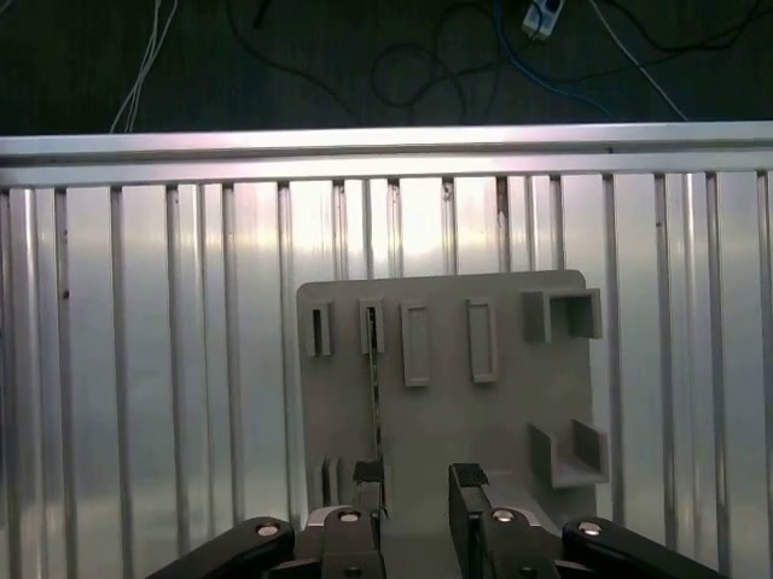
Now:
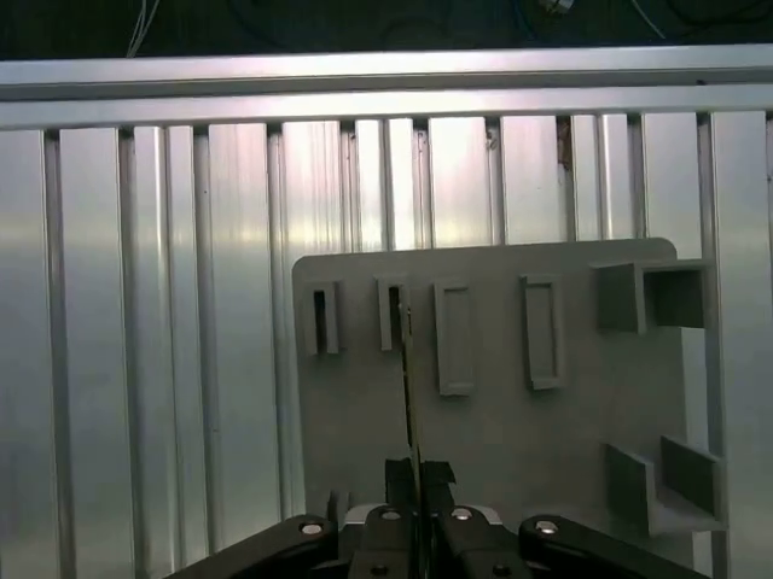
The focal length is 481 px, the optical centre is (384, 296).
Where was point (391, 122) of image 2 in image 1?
[371, 181]
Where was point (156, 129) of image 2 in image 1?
[194, 186]
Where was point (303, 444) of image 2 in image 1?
[304, 422]
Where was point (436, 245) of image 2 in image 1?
[404, 273]
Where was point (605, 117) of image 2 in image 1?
[533, 178]
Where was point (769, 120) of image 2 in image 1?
[659, 179]
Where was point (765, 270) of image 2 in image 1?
[654, 294]
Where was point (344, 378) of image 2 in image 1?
[335, 373]
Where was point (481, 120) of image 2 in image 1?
[439, 179]
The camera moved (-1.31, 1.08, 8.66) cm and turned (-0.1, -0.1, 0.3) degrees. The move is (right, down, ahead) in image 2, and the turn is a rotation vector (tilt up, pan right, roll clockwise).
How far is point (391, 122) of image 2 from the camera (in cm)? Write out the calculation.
In image 1: (371, 181)
Lens distortion: small
Without the rotation = (371, 181) rotated by (0.1, 0.1, -0.3) degrees = (371, 180)
Disparity in y = 180 - 122 = 58 px
Pixels from centre = 180 - 296 = -116 px
Depth = (focal length * move down - pixels from centre * move ahead) / disparity = (481 * 1.08 - (-116) * 8.66) / 58 = (519.48 - (-1004.56)) / 58 = 1524.04 / 58 = 26.3 cm
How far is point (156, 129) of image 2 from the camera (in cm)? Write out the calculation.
In image 1: (194, 186)
Lens distortion: small
Without the rotation = (194, 186) rotated by (0.1, 0.1, -0.3) degrees = (194, 186)
Disparity in y = 186 - 129 = 57 px
Pixels from centre = 186 - 296 = -110 px
Depth = (focal length * move down - pixels from centre * move ahead) / disparity = (481 * 1.08 - (-110) * 8.66) / 57 = (519.48 - (-952.6)) / 57 = 1472.08 / 57 = 25.8 cm
